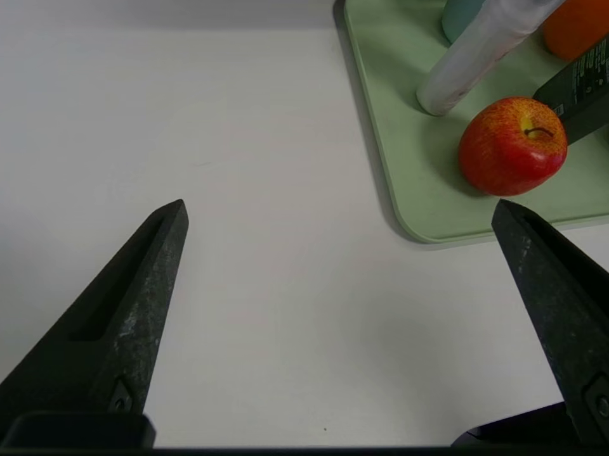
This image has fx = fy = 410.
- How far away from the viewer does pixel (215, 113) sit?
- Maybe 0.34 m.
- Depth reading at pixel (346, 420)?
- About 0.29 m.
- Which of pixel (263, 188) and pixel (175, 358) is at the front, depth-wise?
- Pixel (175, 358).
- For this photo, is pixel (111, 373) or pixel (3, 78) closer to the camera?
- Pixel (111, 373) sits closer.
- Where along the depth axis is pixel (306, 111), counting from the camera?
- That's 0.36 m.
